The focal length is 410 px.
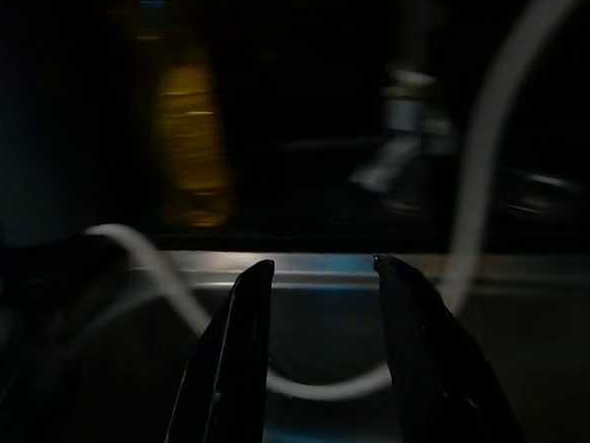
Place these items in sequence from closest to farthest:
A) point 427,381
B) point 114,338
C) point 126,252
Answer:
point 427,381 → point 114,338 → point 126,252

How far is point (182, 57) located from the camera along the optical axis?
326 millimetres

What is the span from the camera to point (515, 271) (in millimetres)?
296

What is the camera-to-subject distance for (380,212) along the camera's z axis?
1.157ft

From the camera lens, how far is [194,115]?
0.348 m

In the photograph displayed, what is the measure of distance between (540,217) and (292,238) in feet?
0.640

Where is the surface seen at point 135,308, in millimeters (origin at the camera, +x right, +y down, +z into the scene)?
(-135, 73, 343)

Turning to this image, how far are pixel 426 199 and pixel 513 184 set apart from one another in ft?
0.230

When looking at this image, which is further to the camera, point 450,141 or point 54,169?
point 54,169

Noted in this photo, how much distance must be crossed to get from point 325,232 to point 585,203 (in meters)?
0.203

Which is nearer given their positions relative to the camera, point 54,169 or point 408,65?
point 408,65

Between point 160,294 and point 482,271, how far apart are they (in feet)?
0.853

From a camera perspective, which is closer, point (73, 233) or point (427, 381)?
point (427, 381)

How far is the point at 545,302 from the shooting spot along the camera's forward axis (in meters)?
0.291

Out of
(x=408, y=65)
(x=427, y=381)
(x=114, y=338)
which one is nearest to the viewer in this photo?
(x=427, y=381)

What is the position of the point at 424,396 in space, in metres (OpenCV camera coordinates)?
(0.023, 0.031, 0.072)

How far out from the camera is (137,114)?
14.46 inches

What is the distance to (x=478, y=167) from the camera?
0.267 m

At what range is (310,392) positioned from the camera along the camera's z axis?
33.4cm

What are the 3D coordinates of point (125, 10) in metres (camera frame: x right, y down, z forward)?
(-0.131, -0.163, 0.306)

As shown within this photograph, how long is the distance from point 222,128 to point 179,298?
0.152 metres

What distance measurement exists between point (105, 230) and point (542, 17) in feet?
1.222

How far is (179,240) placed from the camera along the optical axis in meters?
0.377
